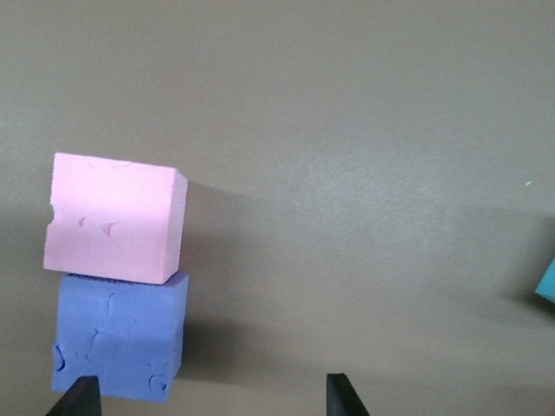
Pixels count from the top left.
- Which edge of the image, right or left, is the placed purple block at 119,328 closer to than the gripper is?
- Left.
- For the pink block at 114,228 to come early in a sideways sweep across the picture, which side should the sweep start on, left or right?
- Left.
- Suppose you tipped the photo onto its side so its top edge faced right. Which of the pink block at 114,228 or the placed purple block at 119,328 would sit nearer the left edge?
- The placed purple block.
